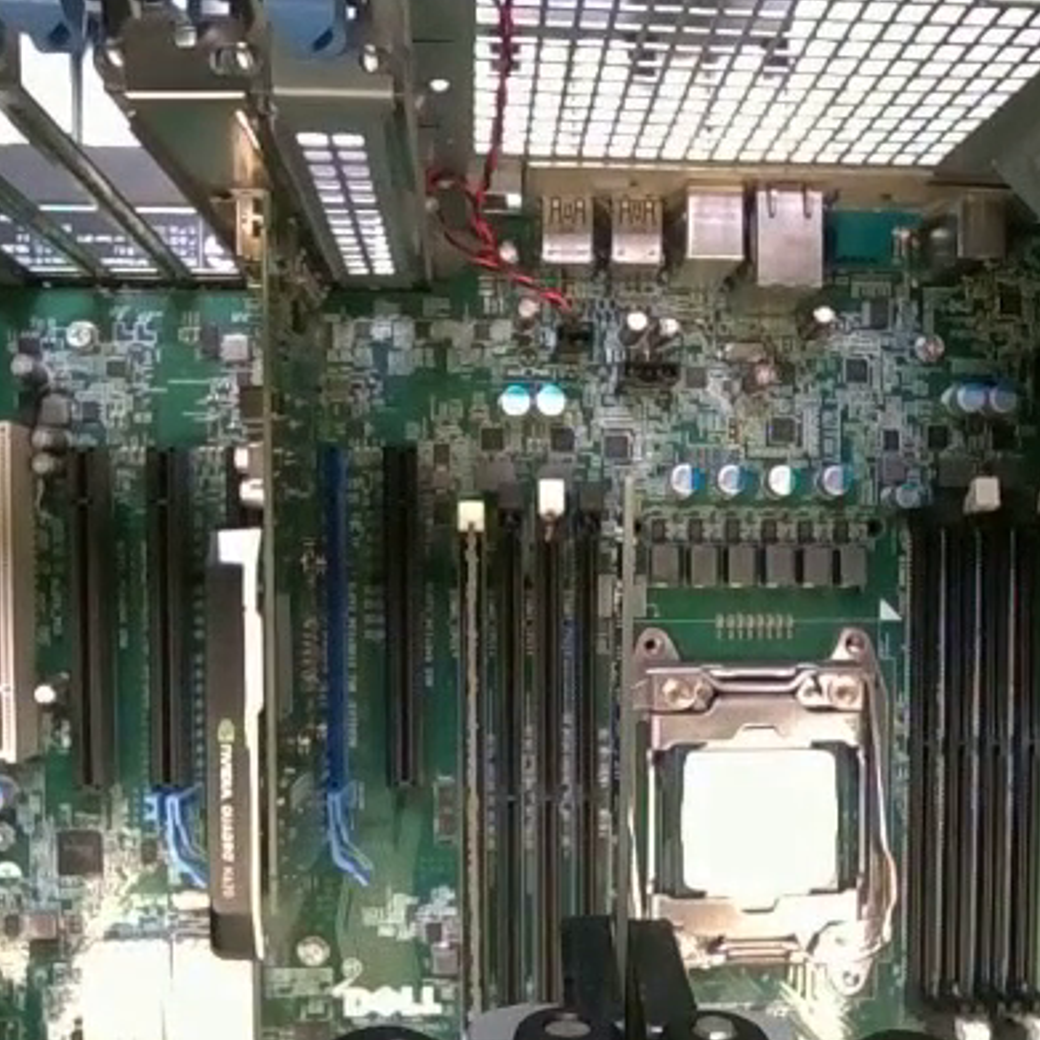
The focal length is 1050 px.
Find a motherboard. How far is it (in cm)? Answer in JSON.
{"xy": [347, 642], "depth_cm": 28.1}
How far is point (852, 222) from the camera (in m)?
0.274
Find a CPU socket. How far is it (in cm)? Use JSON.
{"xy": [767, 863], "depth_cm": 28.4}
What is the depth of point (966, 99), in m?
0.213
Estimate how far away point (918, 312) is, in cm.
29.0
